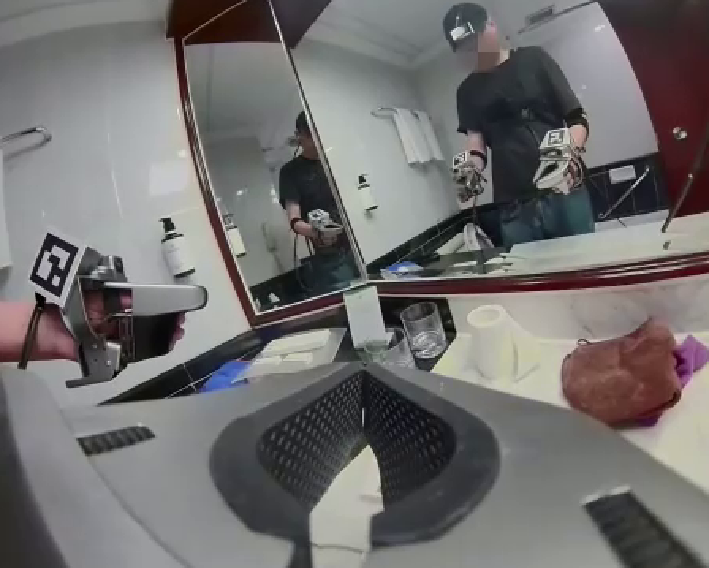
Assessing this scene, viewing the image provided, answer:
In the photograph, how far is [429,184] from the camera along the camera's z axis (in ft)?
4.712

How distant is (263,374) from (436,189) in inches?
58.65

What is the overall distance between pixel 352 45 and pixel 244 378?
5.705 ft

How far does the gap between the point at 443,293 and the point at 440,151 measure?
1.479 m

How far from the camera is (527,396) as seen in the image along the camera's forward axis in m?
0.287

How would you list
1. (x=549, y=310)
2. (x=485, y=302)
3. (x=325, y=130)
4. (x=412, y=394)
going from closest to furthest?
(x=412, y=394) → (x=549, y=310) → (x=485, y=302) → (x=325, y=130)

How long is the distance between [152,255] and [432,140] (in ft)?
5.460

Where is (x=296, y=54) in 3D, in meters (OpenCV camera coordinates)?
(-0.297, -1.073, 0.798)

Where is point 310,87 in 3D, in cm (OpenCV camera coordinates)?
(-21.6, -89.4, 86.0)

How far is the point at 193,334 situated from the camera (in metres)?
0.622

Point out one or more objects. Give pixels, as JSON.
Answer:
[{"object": "glasses", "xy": [423, 326]}]

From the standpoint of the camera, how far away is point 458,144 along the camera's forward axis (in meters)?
1.482

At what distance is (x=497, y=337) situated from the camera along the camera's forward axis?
322 mm

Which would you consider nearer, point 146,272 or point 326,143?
point 146,272

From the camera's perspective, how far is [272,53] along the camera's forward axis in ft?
2.346

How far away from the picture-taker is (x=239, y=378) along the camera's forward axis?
0.569 metres

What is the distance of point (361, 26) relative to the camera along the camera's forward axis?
34.85 inches

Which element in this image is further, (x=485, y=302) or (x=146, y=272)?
(x=146, y=272)
